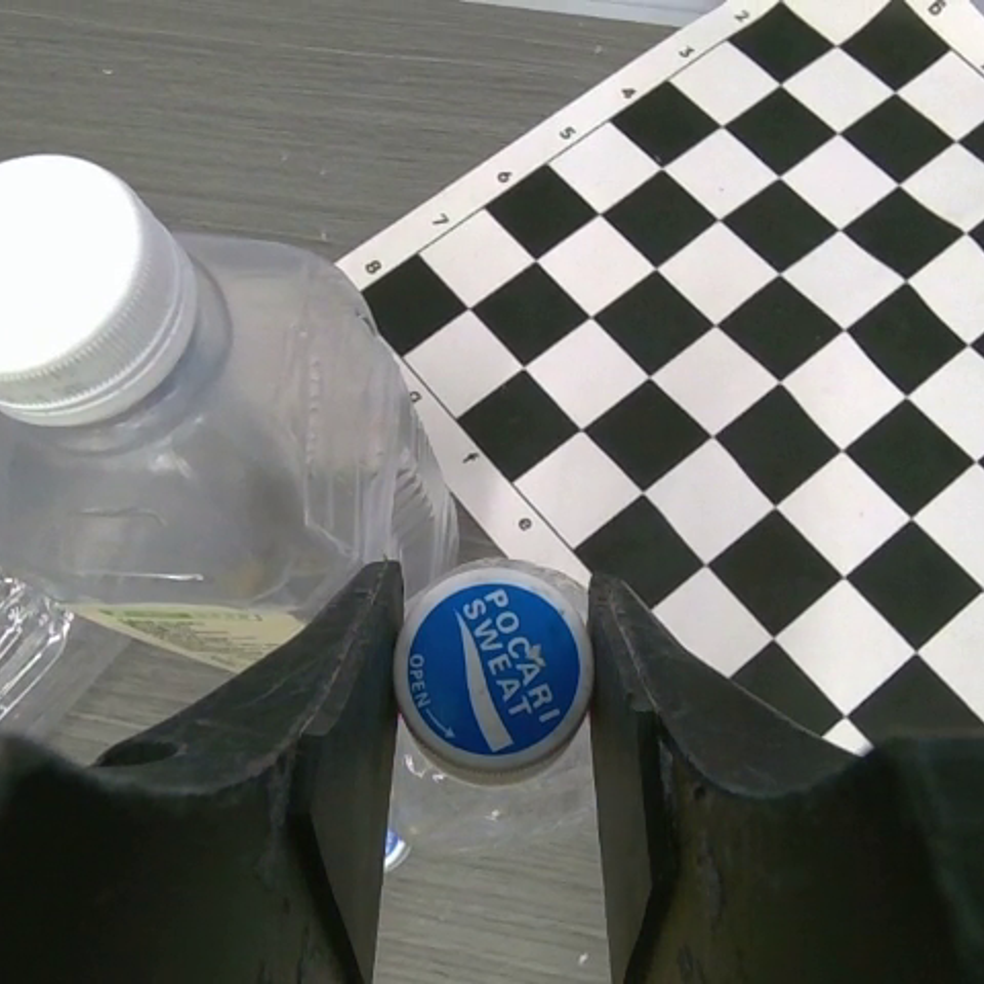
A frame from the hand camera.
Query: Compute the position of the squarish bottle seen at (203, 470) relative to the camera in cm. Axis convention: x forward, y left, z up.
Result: (15.9, 5.6, 0.4)
